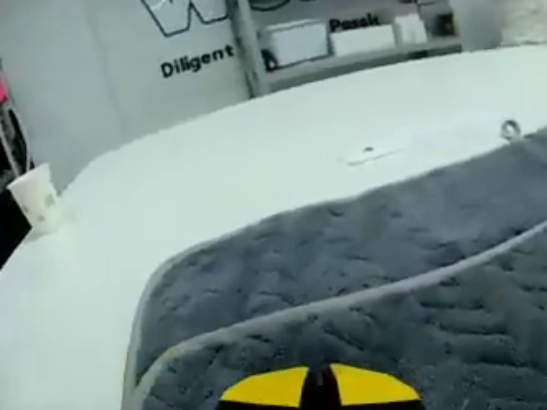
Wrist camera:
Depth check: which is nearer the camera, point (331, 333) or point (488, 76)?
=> Point (331, 333), it seems.
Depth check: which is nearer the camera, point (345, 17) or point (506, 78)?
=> Point (506, 78), it seems.
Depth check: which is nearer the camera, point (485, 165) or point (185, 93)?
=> Point (485, 165), it seems.
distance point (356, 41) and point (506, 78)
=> The distance is about 1.805 meters.
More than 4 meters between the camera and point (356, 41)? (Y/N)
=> N
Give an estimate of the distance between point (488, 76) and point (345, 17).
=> Approximately 2.219 meters.
